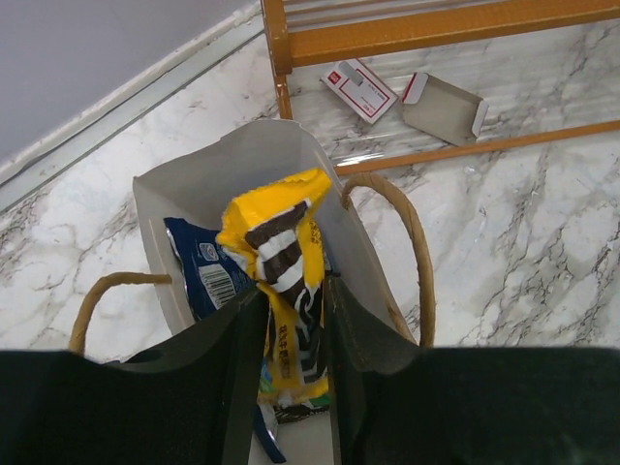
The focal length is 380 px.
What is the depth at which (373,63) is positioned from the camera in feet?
1.294

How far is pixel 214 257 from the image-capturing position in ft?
0.764

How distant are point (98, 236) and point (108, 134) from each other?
10.6 cm

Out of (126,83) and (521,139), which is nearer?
(521,139)

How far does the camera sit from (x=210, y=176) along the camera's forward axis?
21.6 centimetres

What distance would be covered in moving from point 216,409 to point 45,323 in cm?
37.7

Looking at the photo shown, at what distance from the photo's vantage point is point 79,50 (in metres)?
0.329

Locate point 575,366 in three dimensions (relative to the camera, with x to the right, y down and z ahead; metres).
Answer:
(0.023, 0.011, 0.032)

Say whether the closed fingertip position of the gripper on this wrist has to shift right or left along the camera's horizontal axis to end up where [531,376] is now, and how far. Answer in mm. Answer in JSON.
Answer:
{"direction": "right", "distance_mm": 26}

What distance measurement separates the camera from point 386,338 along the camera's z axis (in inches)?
3.31

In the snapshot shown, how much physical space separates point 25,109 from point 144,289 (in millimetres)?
195

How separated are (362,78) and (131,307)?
311 mm

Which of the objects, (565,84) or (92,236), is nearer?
(92,236)

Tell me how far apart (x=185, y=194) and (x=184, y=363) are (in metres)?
0.161

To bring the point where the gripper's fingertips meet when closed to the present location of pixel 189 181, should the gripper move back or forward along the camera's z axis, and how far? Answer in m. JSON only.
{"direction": "forward", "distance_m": 0.056}

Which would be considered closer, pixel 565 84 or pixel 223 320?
pixel 223 320

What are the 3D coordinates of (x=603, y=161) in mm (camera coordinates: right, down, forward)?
(299, -79, 388)

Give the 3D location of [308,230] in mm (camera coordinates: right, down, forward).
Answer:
(-2, -3, 128)

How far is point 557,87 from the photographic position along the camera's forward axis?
39.6 centimetres

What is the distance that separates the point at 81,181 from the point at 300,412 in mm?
308

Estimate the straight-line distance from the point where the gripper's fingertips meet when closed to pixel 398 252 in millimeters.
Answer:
241

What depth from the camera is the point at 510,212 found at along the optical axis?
0.379m

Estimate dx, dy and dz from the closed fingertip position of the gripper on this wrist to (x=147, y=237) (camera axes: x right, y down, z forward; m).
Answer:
(-0.069, -0.018, 0.024)

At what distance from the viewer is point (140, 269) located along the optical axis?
0.364 m

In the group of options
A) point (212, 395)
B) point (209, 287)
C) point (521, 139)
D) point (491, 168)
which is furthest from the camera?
point (491, 168)

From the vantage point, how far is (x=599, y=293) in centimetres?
37.2

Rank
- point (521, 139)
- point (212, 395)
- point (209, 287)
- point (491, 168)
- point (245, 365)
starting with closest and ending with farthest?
point (212, 395) → point (245, 365) → point (209, 287) → point (521, 139) → point (491, 168)
